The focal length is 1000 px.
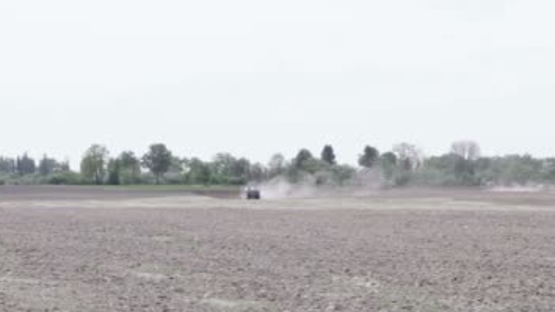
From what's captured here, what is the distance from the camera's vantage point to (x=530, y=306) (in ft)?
36.1

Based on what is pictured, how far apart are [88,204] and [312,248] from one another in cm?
2776

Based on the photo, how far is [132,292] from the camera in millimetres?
12212

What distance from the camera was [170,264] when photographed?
1508 cm

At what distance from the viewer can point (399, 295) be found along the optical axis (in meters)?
11.8

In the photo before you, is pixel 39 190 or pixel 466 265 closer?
pixel 466 265

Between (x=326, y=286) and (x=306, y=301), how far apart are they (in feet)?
3.82

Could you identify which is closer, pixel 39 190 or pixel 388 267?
pixel 388 267

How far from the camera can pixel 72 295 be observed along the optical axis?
1192cm

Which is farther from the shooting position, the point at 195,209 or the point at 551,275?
the point at 195,209

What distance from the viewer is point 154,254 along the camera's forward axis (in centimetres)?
1649

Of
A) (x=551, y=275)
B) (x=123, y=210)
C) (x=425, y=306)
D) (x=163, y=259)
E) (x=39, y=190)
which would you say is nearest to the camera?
(x=425, y=306)

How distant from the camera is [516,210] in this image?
30.9 m

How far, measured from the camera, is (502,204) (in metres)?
37.2

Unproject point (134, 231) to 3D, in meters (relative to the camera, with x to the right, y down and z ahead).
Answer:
(-3.13, 1.64, 21.88)

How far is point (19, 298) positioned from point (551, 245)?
958 cm

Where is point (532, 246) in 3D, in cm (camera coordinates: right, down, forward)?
(437, 156, 1720)

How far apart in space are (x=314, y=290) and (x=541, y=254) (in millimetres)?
5105

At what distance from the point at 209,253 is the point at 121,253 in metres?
1.46

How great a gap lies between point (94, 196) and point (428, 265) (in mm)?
51293

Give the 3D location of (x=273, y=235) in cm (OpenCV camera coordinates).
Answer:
(-8, 164, 2058)

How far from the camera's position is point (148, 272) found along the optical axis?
14135 millimetres

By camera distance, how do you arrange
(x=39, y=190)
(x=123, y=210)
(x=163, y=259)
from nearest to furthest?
(x=163, y=259)
(x=123, y=210)
(x=39, y=190)
